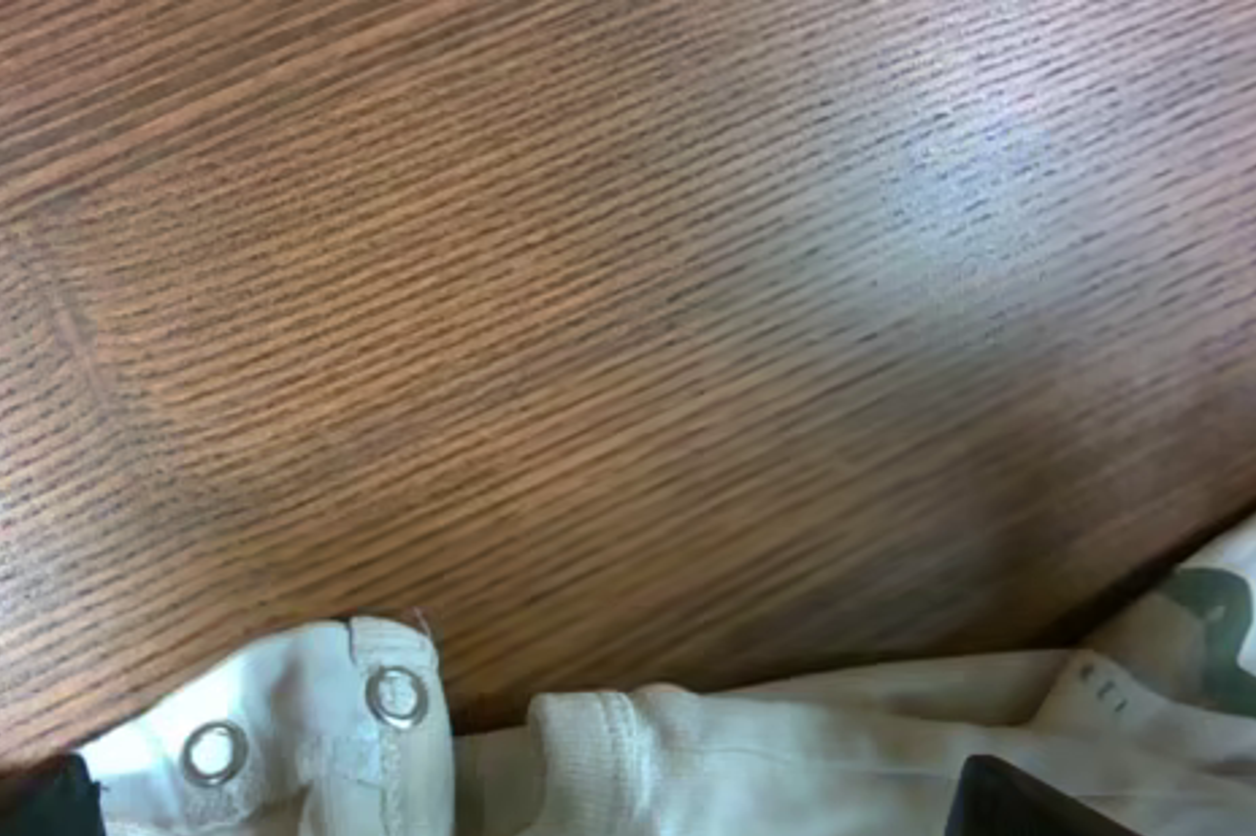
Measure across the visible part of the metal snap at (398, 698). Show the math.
Real size ≈ 1.0 cm
Edge pixels: (373, 673), (421, 721)
Size in the image = √((421 − 373)² + (721 − 673)²) = 68 px
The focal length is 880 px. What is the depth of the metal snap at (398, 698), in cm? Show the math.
Depth = focal length × real size / size in the image = 880 × 1.0 / 68 = 12.9 cm
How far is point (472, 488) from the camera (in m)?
0.137
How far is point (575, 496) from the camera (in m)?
0.141
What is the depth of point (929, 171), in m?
0.148
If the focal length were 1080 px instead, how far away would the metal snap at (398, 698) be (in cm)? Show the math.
Depth = focal length × real size / size in the image = 1080 × 1.0 / 68 = 15.9 cm
